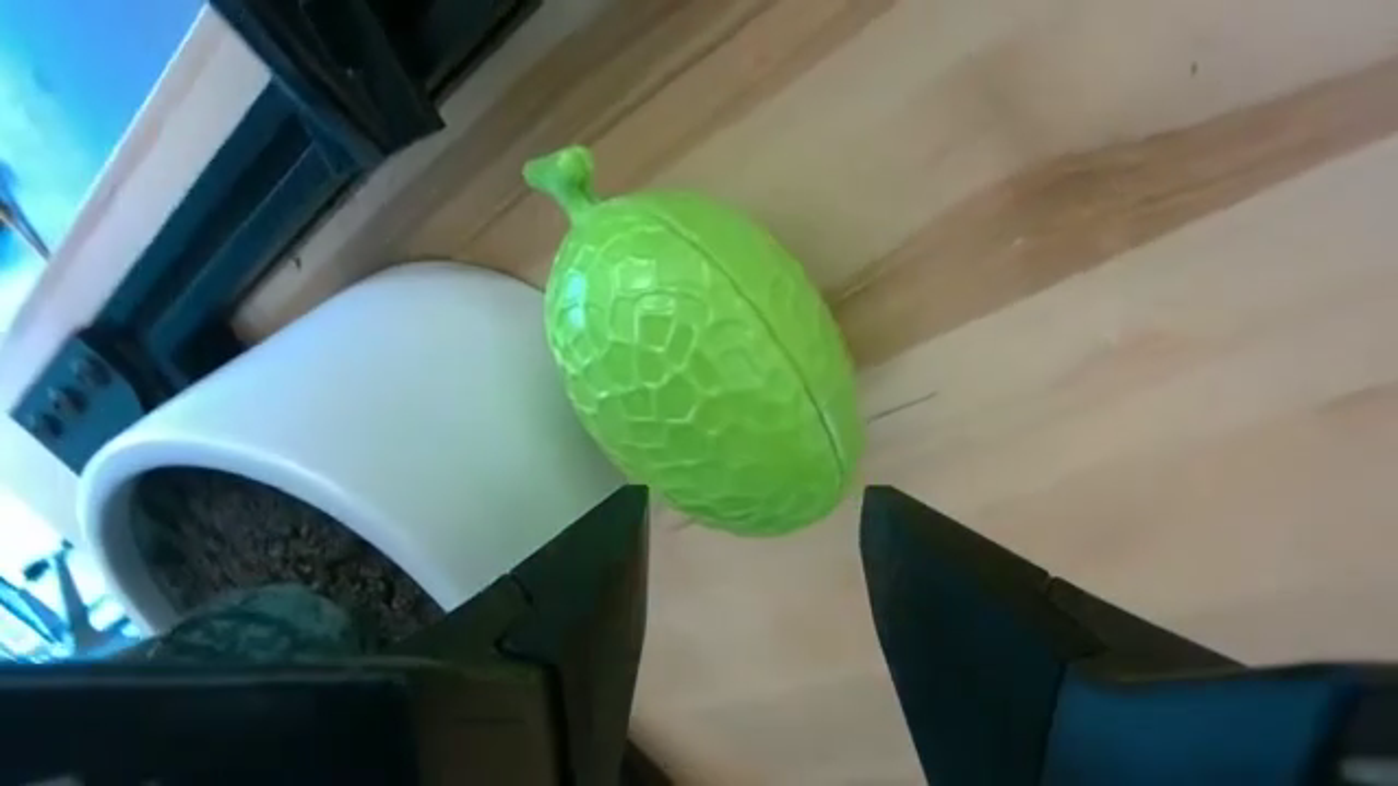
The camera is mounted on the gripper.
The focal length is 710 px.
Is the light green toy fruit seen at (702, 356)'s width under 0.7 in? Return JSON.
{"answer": false}

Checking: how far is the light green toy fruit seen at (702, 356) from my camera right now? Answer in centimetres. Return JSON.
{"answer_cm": 11}

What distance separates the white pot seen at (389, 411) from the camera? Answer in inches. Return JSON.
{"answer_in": 5}

